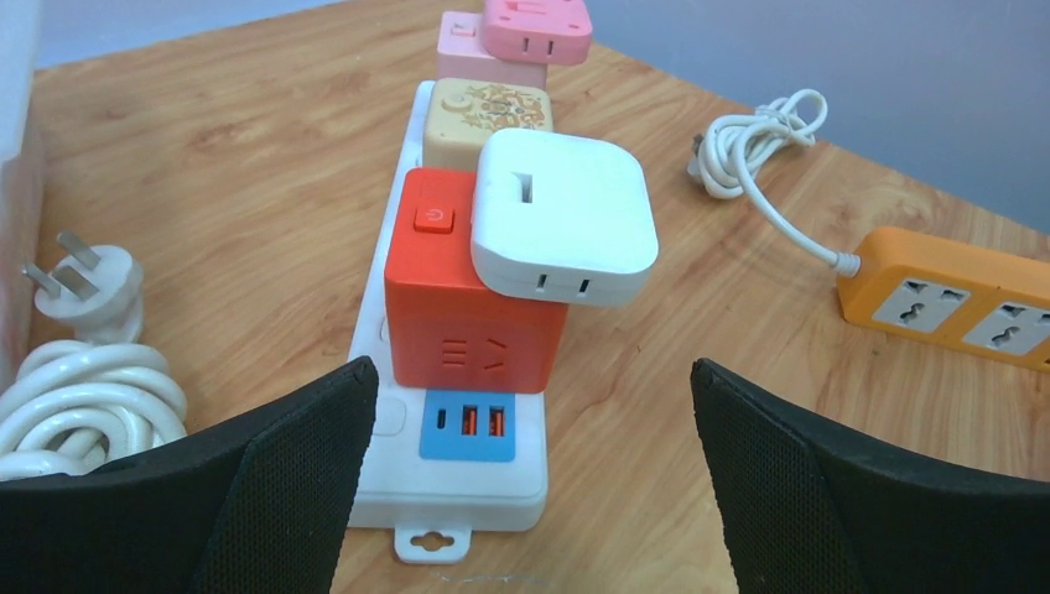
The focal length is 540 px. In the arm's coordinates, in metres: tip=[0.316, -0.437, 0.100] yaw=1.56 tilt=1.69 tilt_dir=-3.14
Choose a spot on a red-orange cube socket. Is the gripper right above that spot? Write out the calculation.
Red-orange cube socket: at (476, 339)
Spot straight below the gripper: (514, 468)
Error right in the image ≈ -0.017 m
Error up in the image ≈ 0.027 m
Image right, in the arm's axes = (cos(yaw), sin(yaw)) = (cos(1.56), sin(1.56)) = (0.011, 1.000)
Image up, in the arm's axes = (-sin(yaw), cos(yaw)) = (-1.000, 0.011)
Move = error right * image right + error up * image up = -0.017 * (0.011, 1.000) + 0.027 * (-1.000, 0.011) = (-0.027, -0.017) m
New position = tip + move = (0.316, -0.437) + (-0.027, -0.017) = (0.289, -0.454) m
Distance to move = sqrt((-0.027)^2 + (-0.017)^2) = 0.032 m
Lined up (within 0.02 m)? 0.032 >= 0.02, so no
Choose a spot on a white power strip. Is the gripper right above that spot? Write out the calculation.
White power strip: at (425, 495)
Spot straight below the gripper: (514, 468)
Error right in the image ≈ -0.029 m
Error up in the image ≈ -0.011 m
Image right, in the arm's axes = (cos(yaw), sin(yaw)) = (cos(1.56), sin(1.56)) = (0.011, 1.000)
Image up, in the arm's axes = (-sin(yaw), cos(yaw)) = (-1.000, 0.011)
Move = error right * image right + error up * image up = -0.029 * (0.011, 1.000) + (-0.011) * (-1.000, 0.011) = (0.011, -0.029) m
New position = tip + move = (0.316, -0.437) + (0.011, -0.029) = (0.327, -0.466) m
Distance to move = sqrt(0.011^2 + (-0.029)^2) = 0.031 m
Lined up (within 0.02 m)? 0.031 >= 0.02, so no
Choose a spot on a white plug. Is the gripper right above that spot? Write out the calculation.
White plug: at (89, 293)
Spot straight below the gripper: (514, 468)
Error right in the image ≈ -0.164 m
Error up in the image ≈ 0.047 m
Image right, in the arm's axes = (cos(yaw), sin(yaw)) = (cos(1.56), sin(1.56)) = (0.011, 1.000)
Image up, in the arm's axes = (-sin(yaw), cos(yaw)) = (-1.000, 0.011)
Move = error right * image right + error up * image up = -0.164 * (0.011, 1.000) + 0.047 * (-1.000, 0.011) = (-0.049, -0.163) m
New position = tip + move = (0.316, -0.437) + (-0.049, -0.163) = (0.267, -0.600) m
Distance to move = sqrt((-0.049)^2 + (-0.163)^2) = 0.170 m
Lined up (within 0.02 m)? 0.170 >= 0.02, so no
